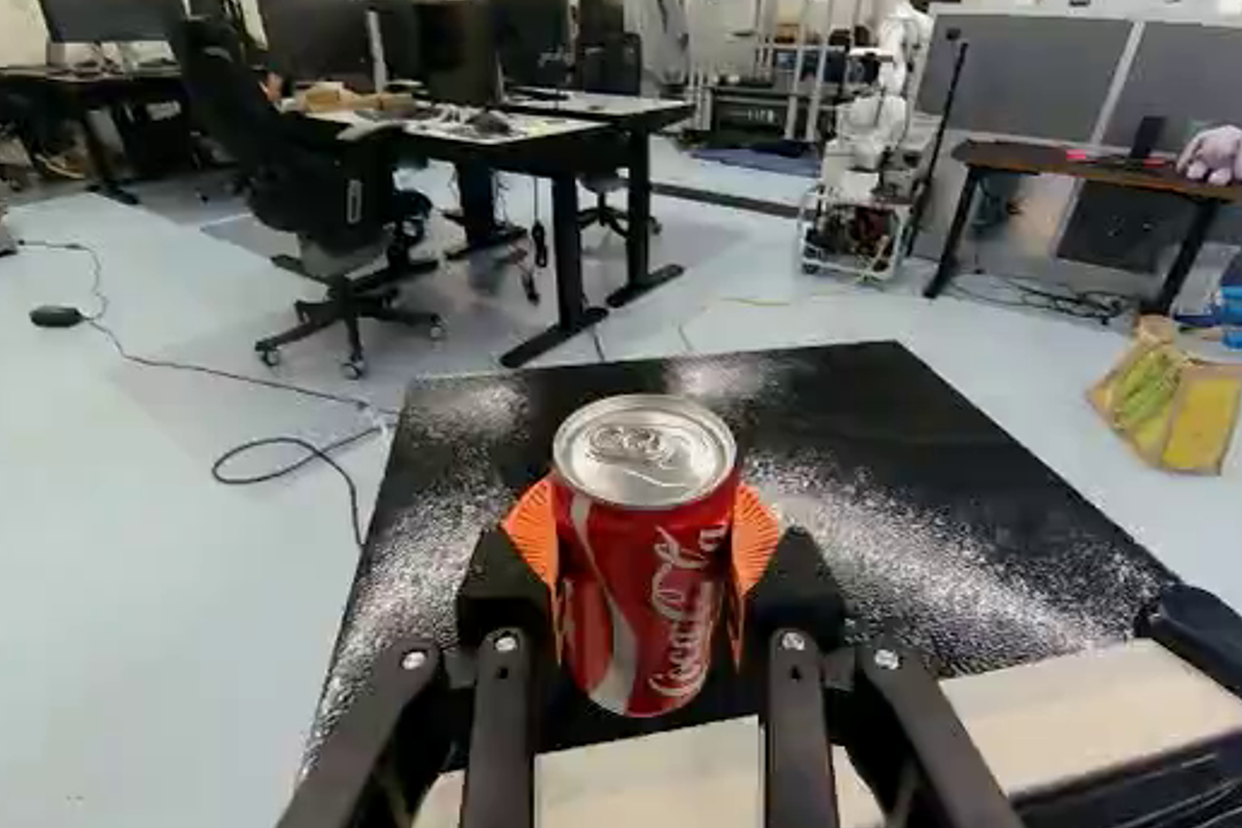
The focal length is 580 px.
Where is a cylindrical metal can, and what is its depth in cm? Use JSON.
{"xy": [641, 460], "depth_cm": 16.4}
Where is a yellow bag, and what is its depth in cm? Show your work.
Location: (1170, 400)
Endpoints: (1141, 454), (1195, 355)
Size in pixels = sqrt((1195 - 1141)^2 + (454 - 355)^2) = 113 px
Actual size: about 33.3 cm
Depth = focal length * actual size / size in pixels = 580 * 33.3 / 113 = 170.9 cm
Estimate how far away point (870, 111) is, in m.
2.576
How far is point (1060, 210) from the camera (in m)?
2.802
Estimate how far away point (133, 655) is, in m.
1.114
